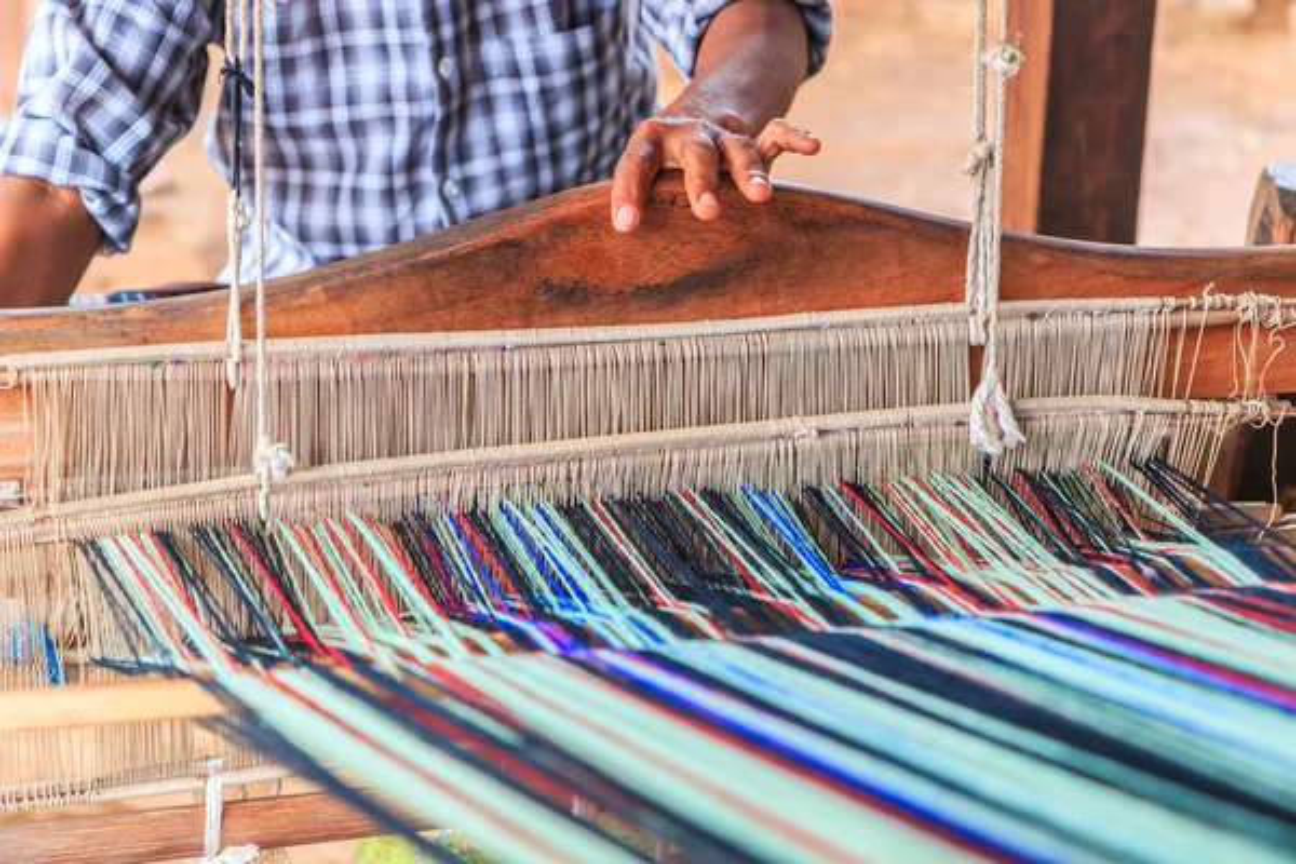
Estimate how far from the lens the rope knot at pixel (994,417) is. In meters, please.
approximately 1.053 m
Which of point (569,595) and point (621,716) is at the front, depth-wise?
point (621,716)
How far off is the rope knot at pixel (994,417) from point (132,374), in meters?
approximately 0.424 m
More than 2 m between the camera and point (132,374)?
no
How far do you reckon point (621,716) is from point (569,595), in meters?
approximately 0.154 m
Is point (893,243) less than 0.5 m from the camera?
no
